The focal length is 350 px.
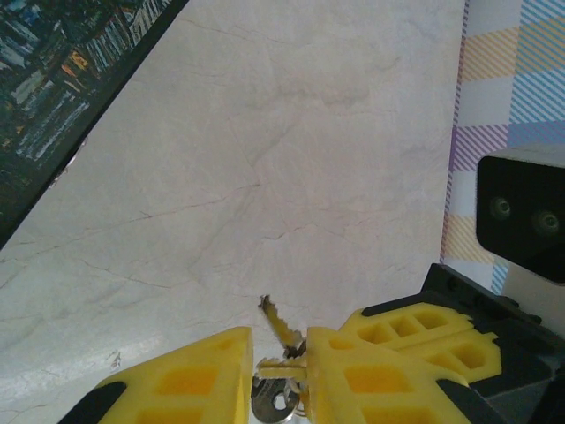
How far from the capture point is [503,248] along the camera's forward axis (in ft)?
0.452

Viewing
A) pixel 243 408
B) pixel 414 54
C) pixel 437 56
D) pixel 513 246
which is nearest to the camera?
pixel 243 408

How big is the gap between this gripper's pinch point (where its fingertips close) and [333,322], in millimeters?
316

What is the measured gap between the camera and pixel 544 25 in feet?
1.961

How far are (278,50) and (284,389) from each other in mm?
258

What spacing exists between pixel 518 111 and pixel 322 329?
0.718 metres

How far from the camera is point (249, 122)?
10.60 inches

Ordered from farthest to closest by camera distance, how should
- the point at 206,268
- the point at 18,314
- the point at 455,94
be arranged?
the point at 455,94, the point at 206,268, the point at 18,314

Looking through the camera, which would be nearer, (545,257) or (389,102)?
(545,257)

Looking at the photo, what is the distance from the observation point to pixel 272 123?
289mm

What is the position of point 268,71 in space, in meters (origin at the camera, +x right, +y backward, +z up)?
(-0.007, -0.279, 0.114)

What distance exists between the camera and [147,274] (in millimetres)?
220

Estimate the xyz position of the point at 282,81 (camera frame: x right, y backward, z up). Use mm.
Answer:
(4, -292, 111)

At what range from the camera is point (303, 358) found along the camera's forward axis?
99 millimetres

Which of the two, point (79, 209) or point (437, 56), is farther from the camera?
point (437, 56)

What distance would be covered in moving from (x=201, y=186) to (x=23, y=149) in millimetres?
148

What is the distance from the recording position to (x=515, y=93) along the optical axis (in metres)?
0.626

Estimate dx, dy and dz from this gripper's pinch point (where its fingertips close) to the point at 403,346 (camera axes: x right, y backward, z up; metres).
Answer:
(0.042, -0.023, -0.010)

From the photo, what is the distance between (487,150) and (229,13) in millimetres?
599

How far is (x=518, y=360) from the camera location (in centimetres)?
10.7

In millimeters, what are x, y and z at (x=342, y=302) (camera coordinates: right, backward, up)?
(75, -400, -103)

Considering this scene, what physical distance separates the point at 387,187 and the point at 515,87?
1.272 feet

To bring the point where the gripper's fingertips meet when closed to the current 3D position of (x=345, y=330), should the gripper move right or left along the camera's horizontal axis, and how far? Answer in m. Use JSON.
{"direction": "right", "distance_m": 0.024}

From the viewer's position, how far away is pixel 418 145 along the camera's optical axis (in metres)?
0.521

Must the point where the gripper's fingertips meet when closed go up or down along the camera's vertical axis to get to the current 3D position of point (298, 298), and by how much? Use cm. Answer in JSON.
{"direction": "down", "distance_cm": 4.8}

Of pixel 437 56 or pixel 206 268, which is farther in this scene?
pixel 437 56

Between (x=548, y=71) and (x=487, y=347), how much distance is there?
0.689m
